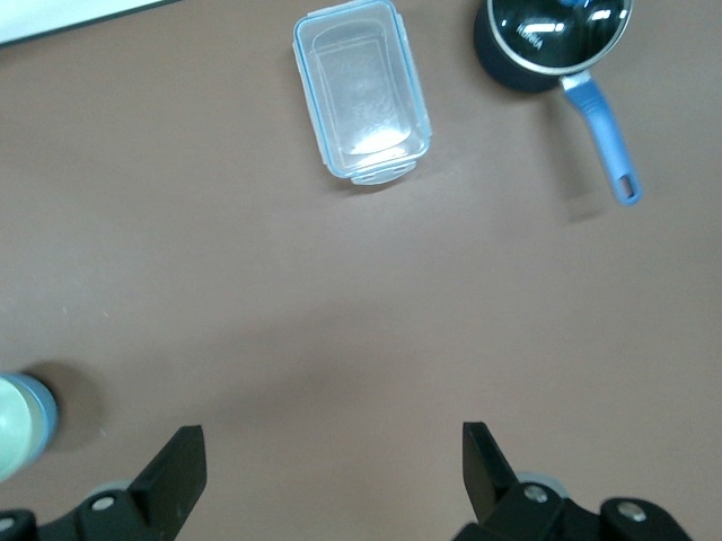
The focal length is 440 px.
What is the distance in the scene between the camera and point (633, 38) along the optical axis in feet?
1.930

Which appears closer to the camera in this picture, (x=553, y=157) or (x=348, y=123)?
(x=348, y=123)

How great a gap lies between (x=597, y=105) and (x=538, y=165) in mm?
105

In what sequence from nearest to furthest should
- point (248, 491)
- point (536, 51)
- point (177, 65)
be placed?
point (536, 51)
point (177, 65)
point (248, 491)

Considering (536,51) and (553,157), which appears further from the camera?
(553,157)

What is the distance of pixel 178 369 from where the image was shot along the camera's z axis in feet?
2.060

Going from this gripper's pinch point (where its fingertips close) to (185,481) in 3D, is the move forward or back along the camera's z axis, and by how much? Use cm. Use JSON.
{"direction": "back", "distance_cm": 3.1}

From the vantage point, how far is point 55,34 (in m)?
0.592

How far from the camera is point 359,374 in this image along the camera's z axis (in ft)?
2.047

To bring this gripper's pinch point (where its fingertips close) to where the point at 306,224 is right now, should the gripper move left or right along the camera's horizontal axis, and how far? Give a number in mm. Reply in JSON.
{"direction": "left", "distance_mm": 70}

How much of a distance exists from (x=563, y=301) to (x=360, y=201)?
320mm

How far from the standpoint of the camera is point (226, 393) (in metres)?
0.628

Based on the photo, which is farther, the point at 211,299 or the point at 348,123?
the point at 211,299

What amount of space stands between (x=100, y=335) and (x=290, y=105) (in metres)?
0.426

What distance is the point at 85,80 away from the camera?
597mm

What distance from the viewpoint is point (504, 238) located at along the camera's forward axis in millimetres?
612

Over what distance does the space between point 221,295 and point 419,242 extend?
0.289m

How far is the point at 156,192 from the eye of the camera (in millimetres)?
609

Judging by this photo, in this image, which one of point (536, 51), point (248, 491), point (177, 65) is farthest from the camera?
point (248, 491)

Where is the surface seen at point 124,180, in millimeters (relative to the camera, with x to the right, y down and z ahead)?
(-335, -128, 608)

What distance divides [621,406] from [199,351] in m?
0.613

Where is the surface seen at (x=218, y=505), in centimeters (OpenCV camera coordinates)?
(-21.4, 34.3, 63.6)

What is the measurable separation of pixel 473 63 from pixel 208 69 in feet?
1.193

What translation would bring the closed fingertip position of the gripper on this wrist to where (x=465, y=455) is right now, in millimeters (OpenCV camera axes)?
(46, 4, -12)

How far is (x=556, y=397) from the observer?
24.55 inches

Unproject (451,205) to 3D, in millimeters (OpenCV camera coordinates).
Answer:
(123, -93, 609)

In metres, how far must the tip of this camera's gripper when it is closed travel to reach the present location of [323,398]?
0.481
